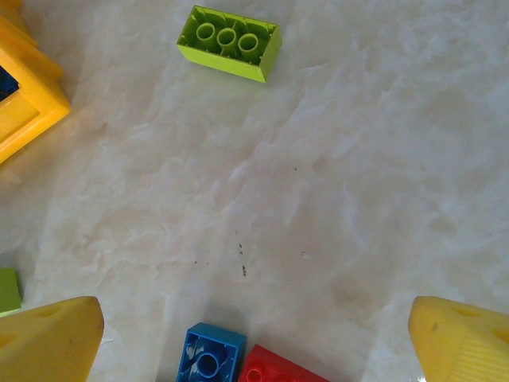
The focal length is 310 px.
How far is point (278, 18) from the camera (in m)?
0.224
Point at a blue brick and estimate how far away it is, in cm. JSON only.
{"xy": [212, 353], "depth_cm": 17.5}
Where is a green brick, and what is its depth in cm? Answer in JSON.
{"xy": [239, 45], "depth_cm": 20.2}
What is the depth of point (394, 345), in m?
0.176
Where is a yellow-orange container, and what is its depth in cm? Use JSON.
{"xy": [37, 105], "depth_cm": 20.8}
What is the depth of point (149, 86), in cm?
23.8
